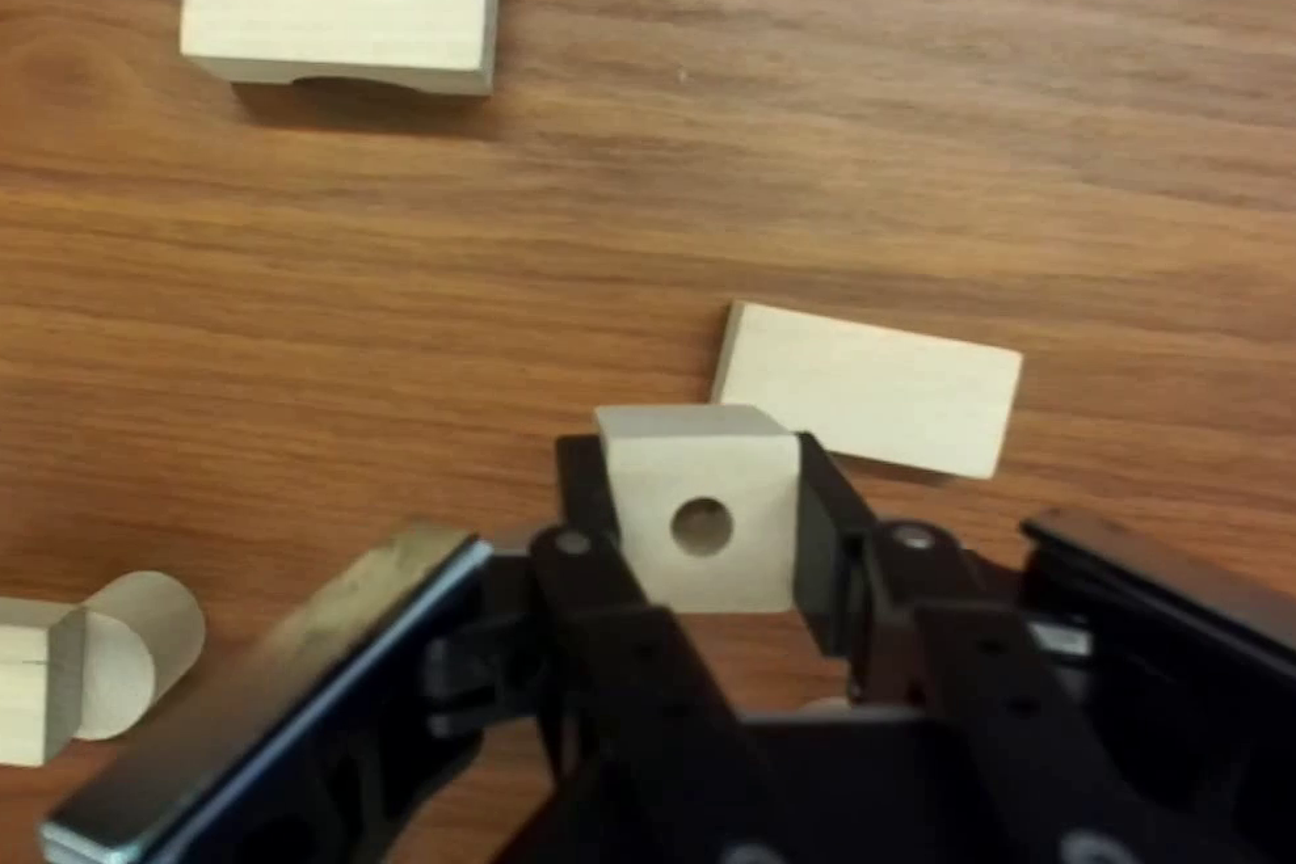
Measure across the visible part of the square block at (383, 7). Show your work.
Actual span ≈ 6.5 cm
Edge pixels: (182, 7), (496, 7)
Span in the image = 496 - 182 = 314 px
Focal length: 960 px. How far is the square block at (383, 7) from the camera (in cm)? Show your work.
Distance = focal length × actual span / span in the image = 960 × 6.5 / 314 = 19.9 cm
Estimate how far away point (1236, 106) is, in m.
0.213
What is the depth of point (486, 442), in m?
0.230
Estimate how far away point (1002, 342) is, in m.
0.221
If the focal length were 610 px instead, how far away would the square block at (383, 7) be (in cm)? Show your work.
Distance = focal length × actual span / span in the image = 610 × 6.5 / 314 = 12.6 cm
